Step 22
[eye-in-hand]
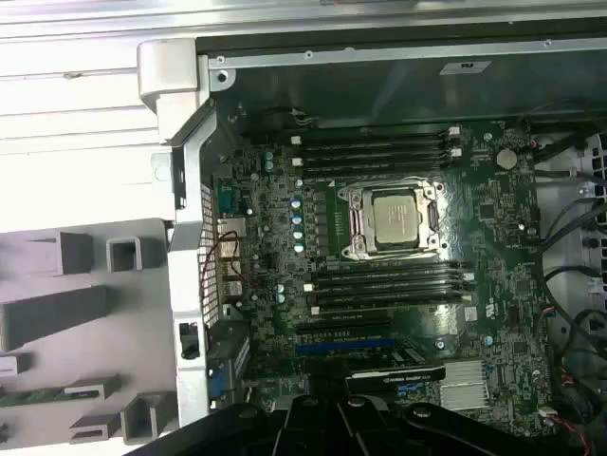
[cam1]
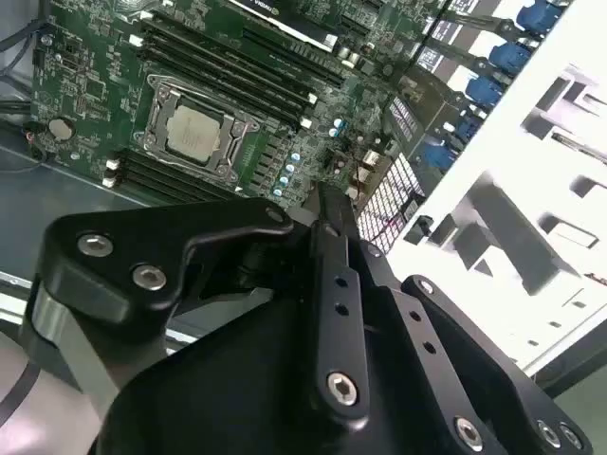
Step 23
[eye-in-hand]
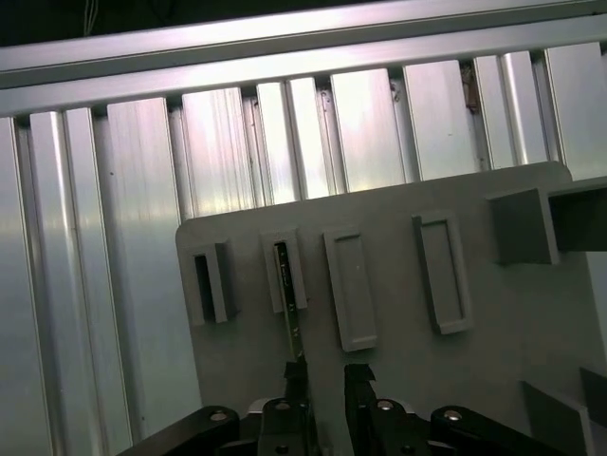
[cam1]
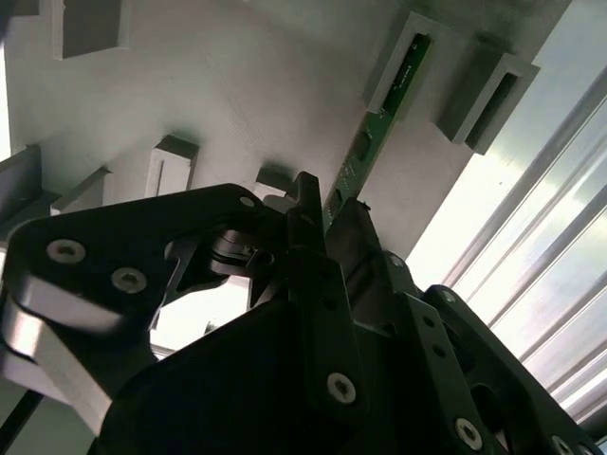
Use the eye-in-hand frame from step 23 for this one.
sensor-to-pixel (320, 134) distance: 20.0 cm
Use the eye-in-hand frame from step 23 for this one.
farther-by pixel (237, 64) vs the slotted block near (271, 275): 2.7 cm
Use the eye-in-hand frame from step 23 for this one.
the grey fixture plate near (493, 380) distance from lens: 18.8 cm
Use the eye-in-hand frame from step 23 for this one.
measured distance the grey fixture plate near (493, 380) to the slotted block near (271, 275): 12.5 cm
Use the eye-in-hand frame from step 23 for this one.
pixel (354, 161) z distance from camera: 19.9 cm
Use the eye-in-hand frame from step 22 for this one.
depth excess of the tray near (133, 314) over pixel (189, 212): 14.2 cm
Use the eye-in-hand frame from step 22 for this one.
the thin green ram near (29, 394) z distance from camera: 35.4 cm
